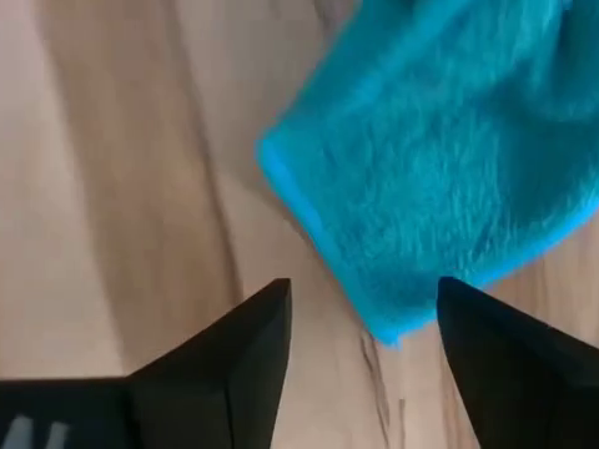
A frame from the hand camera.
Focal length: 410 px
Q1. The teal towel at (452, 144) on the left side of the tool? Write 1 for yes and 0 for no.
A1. 0

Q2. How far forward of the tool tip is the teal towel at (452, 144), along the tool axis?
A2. About 1.2 cm along the axis.

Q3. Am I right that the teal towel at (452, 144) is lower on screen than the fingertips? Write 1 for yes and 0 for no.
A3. 0.

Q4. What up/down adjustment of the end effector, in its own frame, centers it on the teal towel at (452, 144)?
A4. About 3.8 cm up.

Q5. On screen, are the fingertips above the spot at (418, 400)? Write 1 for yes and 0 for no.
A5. 1.

